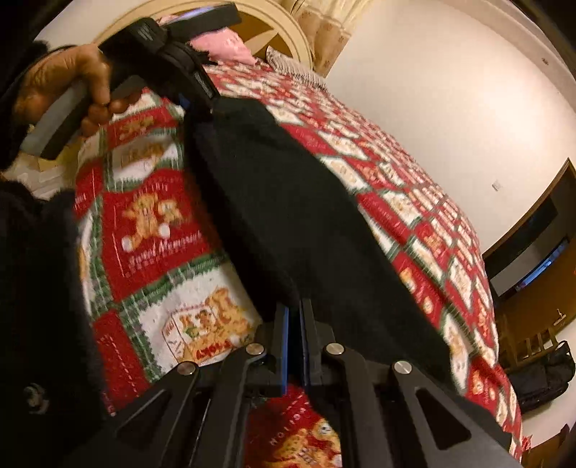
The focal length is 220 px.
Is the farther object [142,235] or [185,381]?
[142,235]

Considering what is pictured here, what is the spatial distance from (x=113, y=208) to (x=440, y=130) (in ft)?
8.160

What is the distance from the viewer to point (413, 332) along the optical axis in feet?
0.516

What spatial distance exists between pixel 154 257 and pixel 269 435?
0.113m

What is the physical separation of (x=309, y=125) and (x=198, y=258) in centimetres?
38.7

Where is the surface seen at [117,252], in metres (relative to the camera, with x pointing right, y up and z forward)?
(-0.095, -0.003, 0.095)

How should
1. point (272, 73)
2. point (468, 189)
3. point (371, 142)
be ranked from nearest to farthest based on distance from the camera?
point (371, 142) < point (272, 73) < point (468, 189)

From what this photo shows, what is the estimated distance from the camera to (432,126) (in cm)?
163.6

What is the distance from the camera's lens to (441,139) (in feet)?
5.375

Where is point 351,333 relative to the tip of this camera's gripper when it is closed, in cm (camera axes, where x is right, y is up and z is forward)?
(4.0, -2.1, 0.7)

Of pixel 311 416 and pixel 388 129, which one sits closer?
pixel 311 416

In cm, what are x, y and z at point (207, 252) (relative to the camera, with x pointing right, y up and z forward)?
(-5.0, -0.3, 12.6)

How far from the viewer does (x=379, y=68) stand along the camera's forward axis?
1625mm

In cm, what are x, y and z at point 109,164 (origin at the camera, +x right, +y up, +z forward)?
(-14.2, 6.5, 12.1)

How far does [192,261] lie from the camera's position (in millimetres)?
118

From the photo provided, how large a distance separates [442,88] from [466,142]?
0.620 metres

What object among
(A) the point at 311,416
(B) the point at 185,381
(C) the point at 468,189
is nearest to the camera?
(B) the point at 185,381

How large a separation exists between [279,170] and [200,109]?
10.7 cm

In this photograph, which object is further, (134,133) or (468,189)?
(468,189)

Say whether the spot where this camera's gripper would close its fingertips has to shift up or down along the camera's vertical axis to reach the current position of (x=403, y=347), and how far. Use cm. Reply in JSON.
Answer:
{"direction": "down", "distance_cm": 4.4}

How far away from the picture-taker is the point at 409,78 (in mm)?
1532

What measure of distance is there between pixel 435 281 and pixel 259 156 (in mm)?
261

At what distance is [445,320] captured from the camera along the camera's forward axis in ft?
0.706

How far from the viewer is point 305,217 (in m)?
0.179

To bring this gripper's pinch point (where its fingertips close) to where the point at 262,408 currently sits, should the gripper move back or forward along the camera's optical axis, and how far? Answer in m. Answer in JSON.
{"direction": "back", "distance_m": 0.040}

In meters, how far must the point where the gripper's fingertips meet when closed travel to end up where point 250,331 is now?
0.030

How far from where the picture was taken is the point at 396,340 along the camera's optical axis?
5.89 inches
